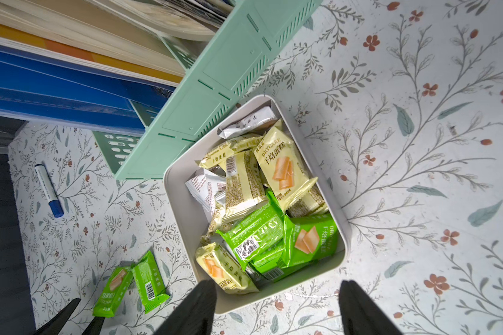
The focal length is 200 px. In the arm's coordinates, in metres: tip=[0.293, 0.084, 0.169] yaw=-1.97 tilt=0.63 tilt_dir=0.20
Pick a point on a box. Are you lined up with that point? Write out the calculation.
Box: pixel (193, 221)
Going straight down, the gripper lands at: (327, 232)
Error right in the image ≈ -0.186 m
Error up in the image ≈ -0.001 m
Image right, in the arm's axes = (cos(yaw), sin(yaw)) = (cos(-1.97), sin(-1.97)) = (-0.389, -0.921)
Image up, in the arm's axes = (-sin(yaw), cos(yaw)) = (0.921, -0.389)
Move = error right × image right + error up × image up = -0.186 × (-0.389, -0.921) + (-0.001) × (0.921, -0.389) = (0.071, 0.172) m
Goal = tip + move = (0.293, 0.084) + (0.071, 0.172) = (0.364, 0.256) m
Distance to move = √(0.071² + 0.172²) = 0.186 m
Lined up (within 0.02 m)? 0.186 ≥ 0.02, so no
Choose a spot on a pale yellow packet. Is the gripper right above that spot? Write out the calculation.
Pale yellow packet: pixel (289, 180)
Going straight down, the gripper lands at: (327, 232)
Error right in the image ≈ -0.034 m
Error up in the image ≈ 0.052 m
Image right, in the arm's axes = (cos(yaw), sin(yaw)) = (cos(-1.97), sin(-1.97)) = (-0.389, -0.921)
Image up, in the arm's axes = (-sin(yaw), cos(yaw)) = (0.921, -0.389)
Move = error right × image right + error up × image up = -0.034 × (-0.389, -0.921) + 0.052 × (0.921, -0.389) = (0.061, 0.011) m
Goal = tip + move = (0.293, 0.084) + (0.061, 0.011) = (0.354, 0.095) m
Distance to move = √(0.061² + 0.011²) = 0.062 m
Lined up (within 0.02 m)? 0.062 ≥ 0.02, so no
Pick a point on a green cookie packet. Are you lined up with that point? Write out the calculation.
Green cookie packet: pixel (151, 287)
Going straight down, the gripper lands at: (327, 232)
Error right in the image ≈ -0.291 m
Error up in the image ≈ -0.114 m
Image right, in the arm's axes = (cos(yaw), sin(yaw)) = (cos(-1.97), sin(-1.97)) = (-0.389, -0.921)
Image up, in the arm's axes = (-sin(yaw), cos(yaw)) = (0.921, -0.389)
Move = error right × image right + error up × image up = -0.291 × (-0.389, -0.921) + (-0.114) × (0.921, -0.389) = (0.008, 0.312) m
Goal = tip + move = (0.293, 0.084) + (0.008, 0.312) = (0.301, 0.396) m
Distance to move = √(0.008² + 0.312²) = 0.312 m
Lined up (within 0.02 m)? 0.312 ≥ 0.02, so no
